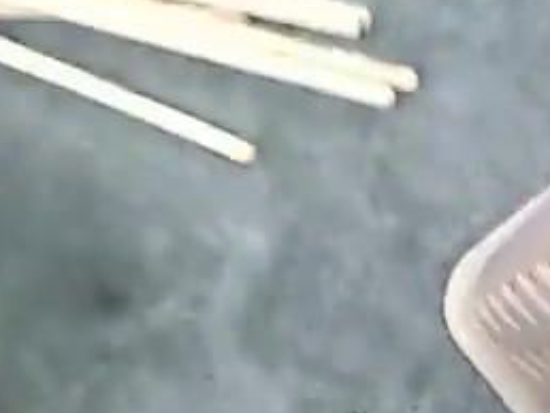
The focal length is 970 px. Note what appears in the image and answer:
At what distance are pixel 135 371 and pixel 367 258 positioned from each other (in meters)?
0.07

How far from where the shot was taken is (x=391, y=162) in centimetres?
27.2

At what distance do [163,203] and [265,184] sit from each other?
0.091 ft

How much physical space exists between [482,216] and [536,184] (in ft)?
0.06

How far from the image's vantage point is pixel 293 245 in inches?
10.47

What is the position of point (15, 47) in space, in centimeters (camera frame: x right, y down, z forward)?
(-6.7, -4.1, 27.5)

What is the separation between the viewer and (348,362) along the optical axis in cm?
25.9

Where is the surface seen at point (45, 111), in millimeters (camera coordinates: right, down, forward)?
(-60, -25, 273)

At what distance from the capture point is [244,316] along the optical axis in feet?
0.86

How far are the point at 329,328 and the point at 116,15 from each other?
0.333 ft

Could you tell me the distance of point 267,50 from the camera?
0.28 meters

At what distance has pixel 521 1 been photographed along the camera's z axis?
0.28m

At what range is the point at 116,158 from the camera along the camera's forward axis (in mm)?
271

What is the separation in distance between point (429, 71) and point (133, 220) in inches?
3.64

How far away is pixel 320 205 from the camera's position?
0.881ft

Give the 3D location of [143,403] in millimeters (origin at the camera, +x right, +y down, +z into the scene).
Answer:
(-34, 51, 257)

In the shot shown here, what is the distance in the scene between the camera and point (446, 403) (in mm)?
256
